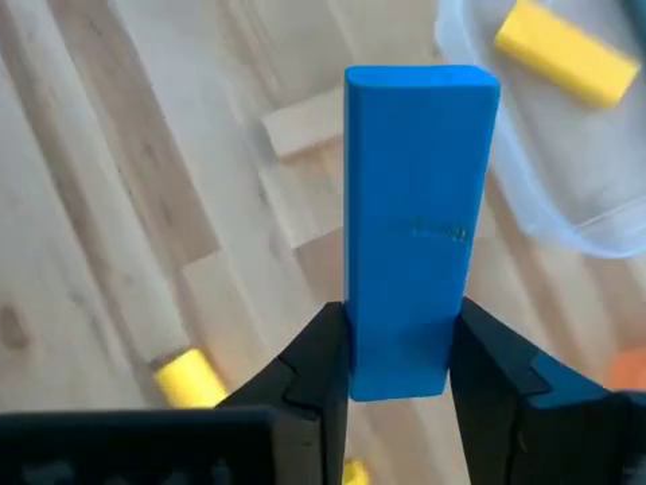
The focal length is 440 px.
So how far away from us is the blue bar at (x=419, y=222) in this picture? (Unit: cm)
Its depth is about 8.0 cm.
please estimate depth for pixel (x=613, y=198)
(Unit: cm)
Looks like 28.8 cm.
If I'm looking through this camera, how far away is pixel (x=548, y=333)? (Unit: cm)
28.8 cm from the camera.
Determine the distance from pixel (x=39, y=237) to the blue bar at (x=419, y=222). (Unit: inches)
12.3 in or so.
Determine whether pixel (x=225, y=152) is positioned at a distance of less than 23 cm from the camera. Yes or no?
No.
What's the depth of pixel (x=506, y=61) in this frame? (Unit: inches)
That's 11.6 in.
